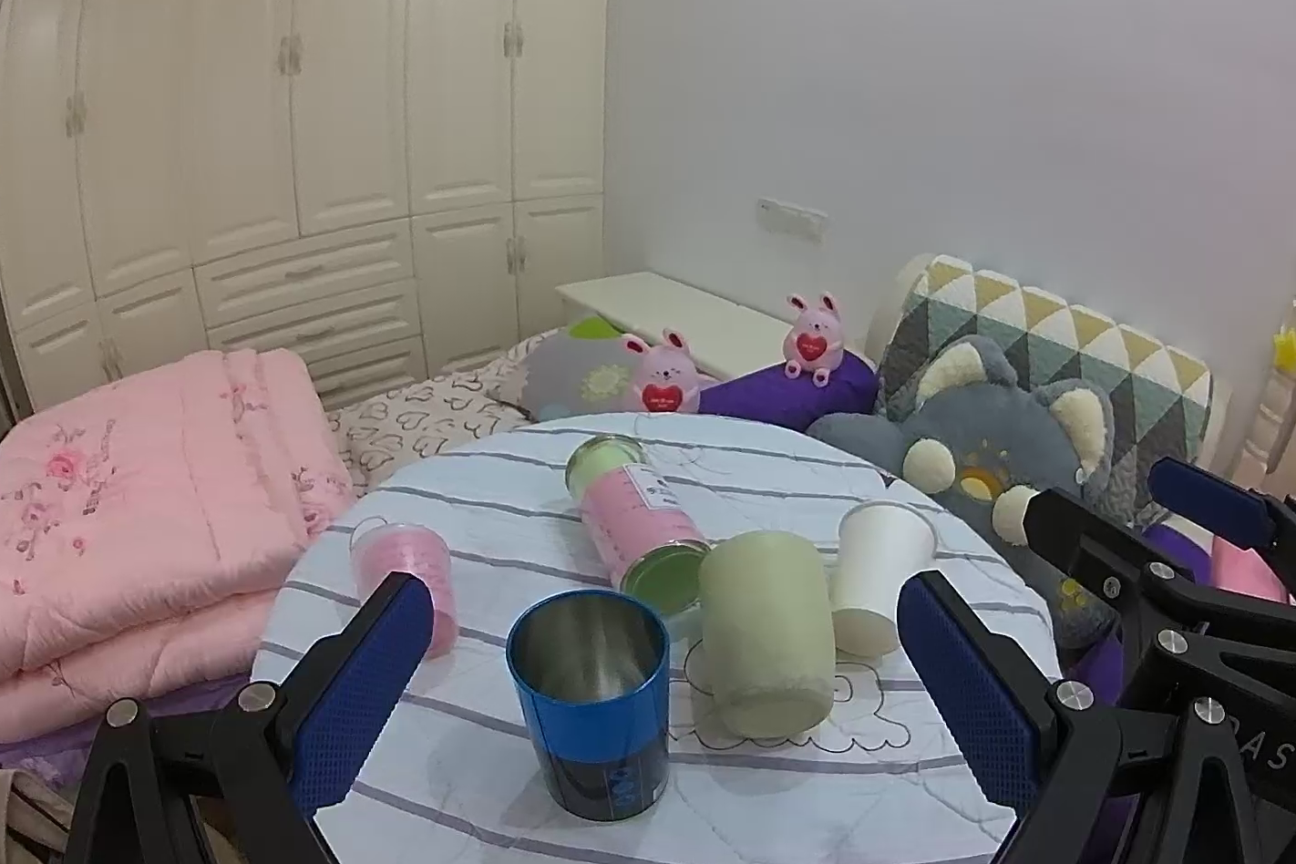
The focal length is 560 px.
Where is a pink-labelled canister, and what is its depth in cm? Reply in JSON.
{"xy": [651, 545], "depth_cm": 33.1}
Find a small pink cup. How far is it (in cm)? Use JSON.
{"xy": [382, 549], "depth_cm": 31.0}
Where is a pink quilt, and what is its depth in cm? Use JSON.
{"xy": [225, 475], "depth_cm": 72.5}
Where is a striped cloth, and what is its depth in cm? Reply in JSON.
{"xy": [812, 861], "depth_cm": 20.2}
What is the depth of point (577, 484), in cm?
41.0
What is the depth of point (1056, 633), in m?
0.61
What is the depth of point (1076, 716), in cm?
5.6
